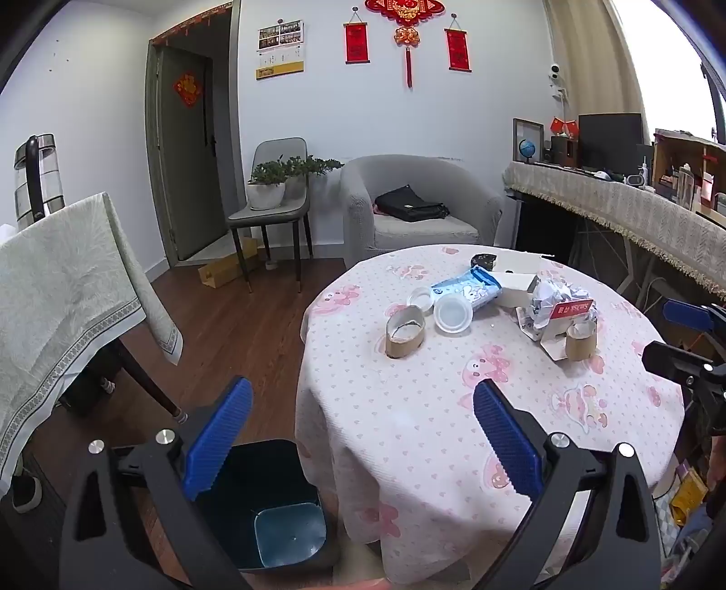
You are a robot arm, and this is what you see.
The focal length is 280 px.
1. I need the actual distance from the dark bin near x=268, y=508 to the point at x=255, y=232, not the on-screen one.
About 1.69 metres.
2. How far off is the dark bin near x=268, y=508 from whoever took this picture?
About 0.50 metres.
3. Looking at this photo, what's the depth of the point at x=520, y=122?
About 1.29 metres.
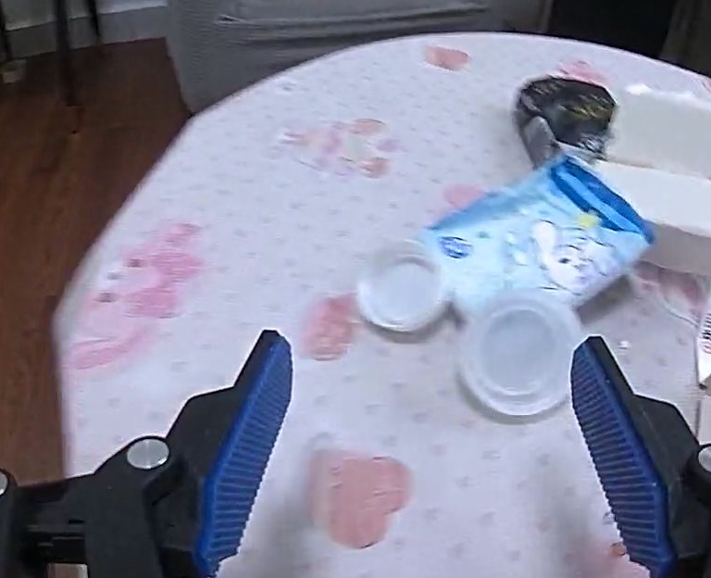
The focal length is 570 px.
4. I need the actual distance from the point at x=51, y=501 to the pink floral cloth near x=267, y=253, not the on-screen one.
About 0.15 metres.
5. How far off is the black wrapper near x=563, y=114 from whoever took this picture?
About 0.26 metres.
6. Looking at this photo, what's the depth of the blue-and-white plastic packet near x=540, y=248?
About 0.20 metres.
